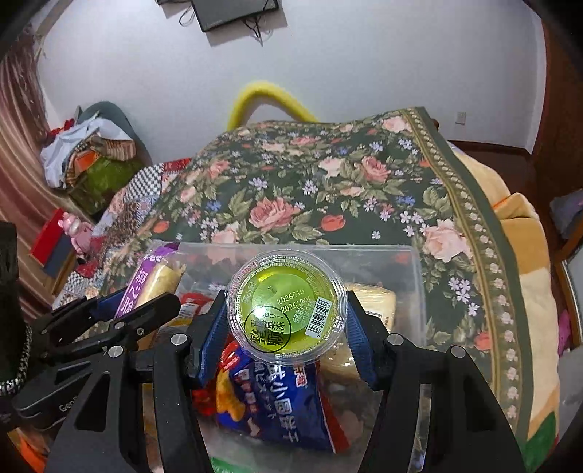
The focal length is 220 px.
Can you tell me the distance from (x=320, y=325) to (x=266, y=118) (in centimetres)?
130.6

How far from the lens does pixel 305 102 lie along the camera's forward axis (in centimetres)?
107.2

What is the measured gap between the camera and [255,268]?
0.354 feet

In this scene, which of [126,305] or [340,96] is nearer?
[126,305]

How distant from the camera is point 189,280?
0.841 ft

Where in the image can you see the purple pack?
[152,280]

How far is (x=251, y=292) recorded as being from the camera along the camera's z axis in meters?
0.10

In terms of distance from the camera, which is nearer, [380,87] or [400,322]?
[400,322]

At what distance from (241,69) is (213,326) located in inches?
50.53

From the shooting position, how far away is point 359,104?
1.05m

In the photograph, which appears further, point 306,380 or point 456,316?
point 456,316

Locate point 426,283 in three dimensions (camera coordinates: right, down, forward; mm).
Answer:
(136, 40, 183)

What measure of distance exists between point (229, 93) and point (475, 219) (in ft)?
4.18

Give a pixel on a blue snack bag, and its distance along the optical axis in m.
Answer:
(277, 403), 0.113 m

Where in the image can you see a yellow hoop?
[265,98]

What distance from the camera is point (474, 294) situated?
153 millimetres

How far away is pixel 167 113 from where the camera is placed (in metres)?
1.10

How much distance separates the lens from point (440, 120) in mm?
1016

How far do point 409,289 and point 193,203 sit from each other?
0.31 m

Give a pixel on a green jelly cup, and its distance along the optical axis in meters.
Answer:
[286, 305], 0.097 meters

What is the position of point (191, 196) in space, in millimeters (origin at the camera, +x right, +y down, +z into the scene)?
(-151, -74, 341)
